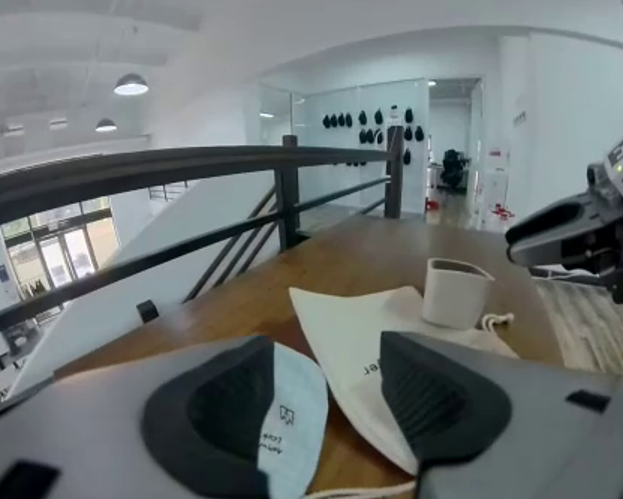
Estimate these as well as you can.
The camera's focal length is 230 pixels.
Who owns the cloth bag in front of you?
I can't tell from the photo who owns the bag.
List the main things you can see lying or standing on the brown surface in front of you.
Cloth drawstring bag, white cup-like container, pale printed item
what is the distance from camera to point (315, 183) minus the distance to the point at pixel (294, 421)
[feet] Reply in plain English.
15.0 ft.
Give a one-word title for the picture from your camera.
Workspace
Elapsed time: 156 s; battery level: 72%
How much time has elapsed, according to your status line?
The elapsed time is 156 s.
